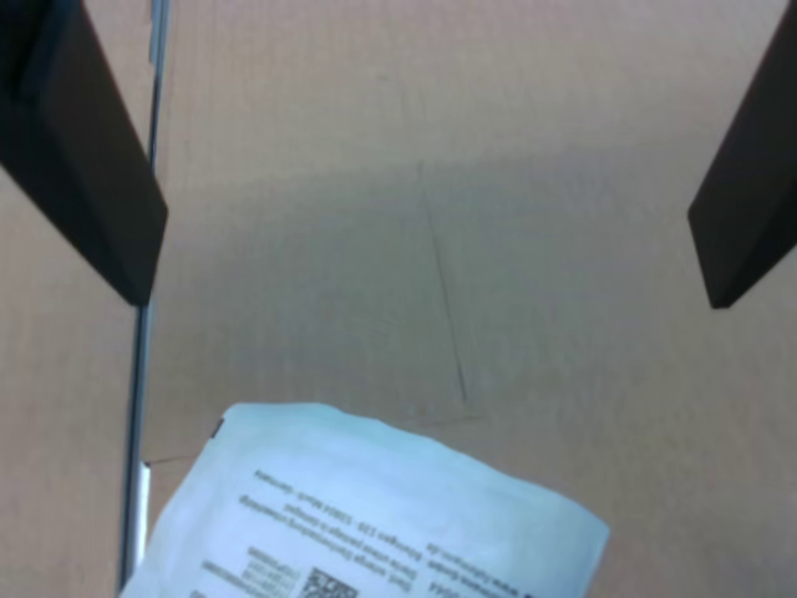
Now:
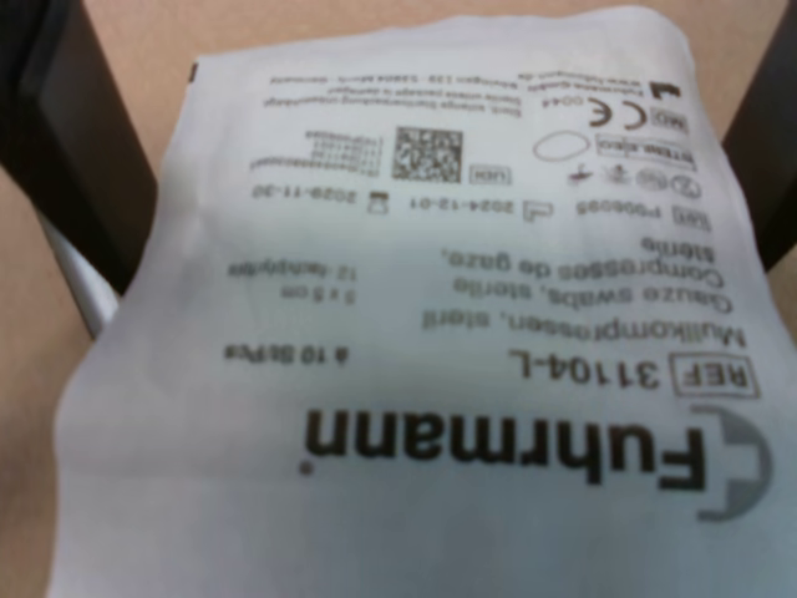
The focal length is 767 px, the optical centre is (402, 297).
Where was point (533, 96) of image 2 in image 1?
[427, 574]
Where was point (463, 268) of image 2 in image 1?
out of view
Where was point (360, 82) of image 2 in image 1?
[310, 506]
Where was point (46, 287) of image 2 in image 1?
[104, 500]
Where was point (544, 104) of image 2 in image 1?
[431, 587]
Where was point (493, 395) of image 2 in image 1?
out of view
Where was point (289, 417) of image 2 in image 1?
out of view
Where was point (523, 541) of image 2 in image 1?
out of view
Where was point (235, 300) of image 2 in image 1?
out of view
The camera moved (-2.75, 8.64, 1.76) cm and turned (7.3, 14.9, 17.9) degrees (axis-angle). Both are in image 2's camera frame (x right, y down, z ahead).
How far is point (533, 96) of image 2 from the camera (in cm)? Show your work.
In image 1: (427, 574)
Lens distortion: small
Corrected for the turn = (427, 574) rotated by (-7.3, -14.9, -17.9) degrees = (331, 702)
Disparity in y = 702 − 96 = 606 px
Pixels from centre = 702 − 297 = 405 px
Depth = (focal length × move down − pixels from centre × move ahead) ÷ disparity = (767 × 8.64 − 405 × 1.76) ÷ 606 = (6626.88 − 712.8) ÷ 606 = 5914.08 ÷ 606 = 9.8 cm
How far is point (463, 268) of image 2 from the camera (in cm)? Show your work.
In image 1: out of view, so can't triangulate
Depth by eye ≈ 8.1 cm
